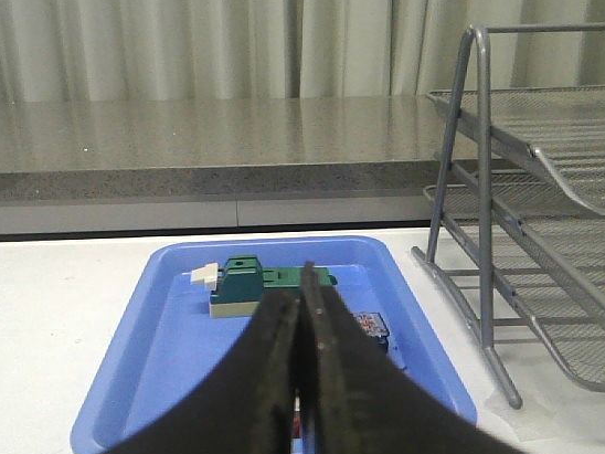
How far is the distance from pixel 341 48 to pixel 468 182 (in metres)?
0.757

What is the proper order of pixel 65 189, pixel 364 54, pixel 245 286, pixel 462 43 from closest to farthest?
pixel 462 43 → pixel 245 286 → pixel 65 189 → pixel 364 54

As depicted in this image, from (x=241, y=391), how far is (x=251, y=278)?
0.442m

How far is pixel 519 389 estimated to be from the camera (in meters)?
0.435

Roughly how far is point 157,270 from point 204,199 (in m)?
0.169

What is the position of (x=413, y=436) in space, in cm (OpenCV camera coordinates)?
(1.3, 2.5, 6.6)

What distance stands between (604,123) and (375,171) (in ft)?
0.878

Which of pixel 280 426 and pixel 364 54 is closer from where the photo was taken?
pixel 280 426

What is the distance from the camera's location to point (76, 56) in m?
1.192

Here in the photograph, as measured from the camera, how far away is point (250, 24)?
1161 millimetres

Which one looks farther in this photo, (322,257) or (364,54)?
(364,54)

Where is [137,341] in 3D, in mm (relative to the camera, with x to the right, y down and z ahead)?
(-139, 96, 463)

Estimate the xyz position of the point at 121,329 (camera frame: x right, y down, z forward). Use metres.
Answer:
(-0.152, 0.086, 0.462)

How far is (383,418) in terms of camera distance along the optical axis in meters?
0.069

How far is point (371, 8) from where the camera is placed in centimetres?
112.2

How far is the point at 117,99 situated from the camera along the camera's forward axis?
122.1 centimetres

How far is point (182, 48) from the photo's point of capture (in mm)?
1180

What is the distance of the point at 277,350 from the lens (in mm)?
90

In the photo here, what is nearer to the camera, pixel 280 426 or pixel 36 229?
pixel 280 426

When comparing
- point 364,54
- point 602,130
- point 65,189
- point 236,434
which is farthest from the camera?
point 364,54

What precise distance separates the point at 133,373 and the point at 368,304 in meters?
0.233

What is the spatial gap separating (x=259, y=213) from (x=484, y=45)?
0.387 m

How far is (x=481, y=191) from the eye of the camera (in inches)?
17.18
